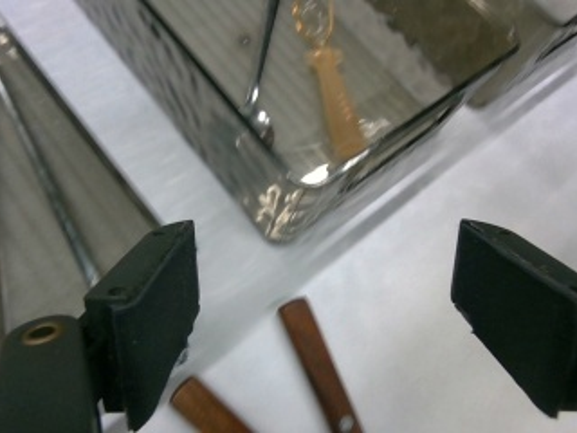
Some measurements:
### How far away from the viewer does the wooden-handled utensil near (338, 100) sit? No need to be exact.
Close to 10 inches.

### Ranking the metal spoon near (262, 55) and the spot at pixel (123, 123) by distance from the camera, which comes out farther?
The metal spoon near (262, 55) is further.

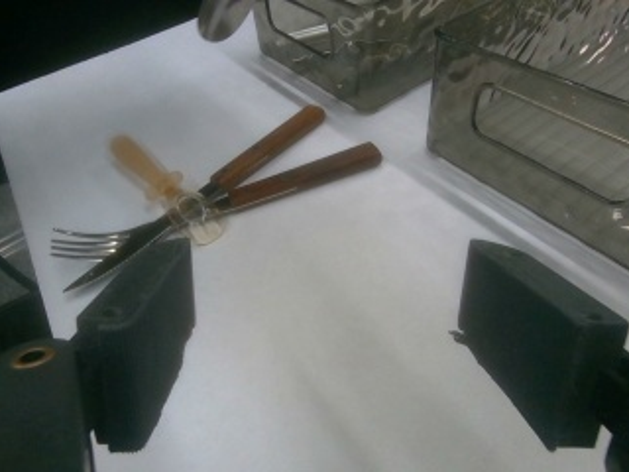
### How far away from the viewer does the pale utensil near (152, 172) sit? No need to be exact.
Close to 11 inches.

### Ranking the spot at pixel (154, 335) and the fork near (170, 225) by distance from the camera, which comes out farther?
The fork near (170, 225) is further.

